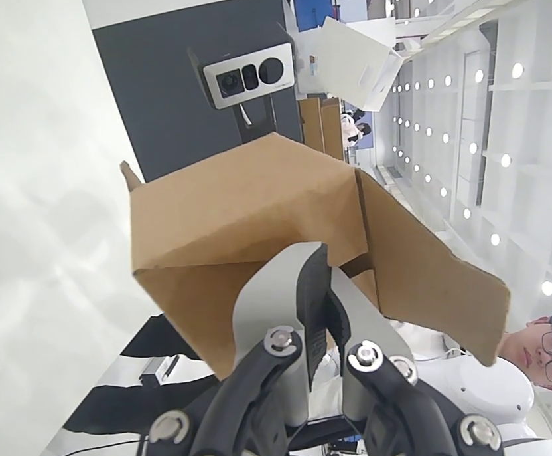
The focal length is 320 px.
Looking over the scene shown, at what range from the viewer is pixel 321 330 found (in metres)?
0.12

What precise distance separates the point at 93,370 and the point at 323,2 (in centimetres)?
664.6

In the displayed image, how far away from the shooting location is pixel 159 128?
113.2 cm

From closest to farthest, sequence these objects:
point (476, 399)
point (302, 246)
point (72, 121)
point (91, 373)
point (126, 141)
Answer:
point (302, 246) → point (476, 399) → point (91, 373) → point (72, 121) → point (126, 141)

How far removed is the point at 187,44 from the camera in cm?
103.6

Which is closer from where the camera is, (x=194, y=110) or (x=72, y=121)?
(x=72, y=121)

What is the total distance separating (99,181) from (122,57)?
0.75 metres

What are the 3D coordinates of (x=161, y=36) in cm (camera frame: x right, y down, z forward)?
(-33.3, -55.9, 104.2)

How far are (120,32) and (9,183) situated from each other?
2.886 ft

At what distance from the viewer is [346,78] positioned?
107.8cm

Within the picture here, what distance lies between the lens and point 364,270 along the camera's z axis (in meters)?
0.15

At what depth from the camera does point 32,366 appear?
0.36 m

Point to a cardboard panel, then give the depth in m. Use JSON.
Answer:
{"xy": [240, 217], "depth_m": 0.124}

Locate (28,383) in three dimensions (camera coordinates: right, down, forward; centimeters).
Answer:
(-26.9, 16.6, 34.8)

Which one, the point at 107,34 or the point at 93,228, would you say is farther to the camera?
the point at 107,34

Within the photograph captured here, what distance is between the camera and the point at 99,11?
5.273ft

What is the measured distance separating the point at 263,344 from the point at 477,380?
0.44 m

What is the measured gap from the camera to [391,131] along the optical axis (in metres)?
7.43
